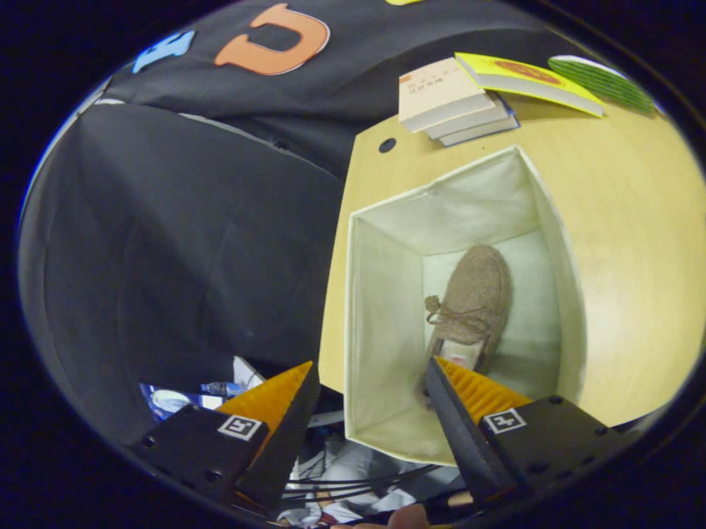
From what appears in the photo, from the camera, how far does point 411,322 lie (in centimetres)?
30.2

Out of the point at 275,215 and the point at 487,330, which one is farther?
the point at 275,215

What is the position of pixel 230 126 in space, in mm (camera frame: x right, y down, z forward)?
(-442, -556, 607)

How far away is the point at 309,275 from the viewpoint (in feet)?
3.209

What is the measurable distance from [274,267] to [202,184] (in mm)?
456

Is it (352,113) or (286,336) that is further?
(286,336)

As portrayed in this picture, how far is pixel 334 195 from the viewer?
0.967 metres

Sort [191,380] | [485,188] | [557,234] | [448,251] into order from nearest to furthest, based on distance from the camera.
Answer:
[557,234], [485,188], [448,251], [191,380]

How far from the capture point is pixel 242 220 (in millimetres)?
759

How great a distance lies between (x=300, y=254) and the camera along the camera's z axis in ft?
3.075

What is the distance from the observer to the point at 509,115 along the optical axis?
0.258m

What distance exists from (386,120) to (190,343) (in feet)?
3.775

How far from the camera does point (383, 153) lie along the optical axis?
0.560 m

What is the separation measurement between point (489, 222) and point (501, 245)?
67mm

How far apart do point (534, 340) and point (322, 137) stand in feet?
2.793

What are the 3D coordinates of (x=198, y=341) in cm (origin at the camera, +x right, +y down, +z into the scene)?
(-61.7, 34.3, 74.3)

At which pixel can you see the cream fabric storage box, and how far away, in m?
[375,308], 0.257 m

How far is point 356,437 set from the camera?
17.8 cm
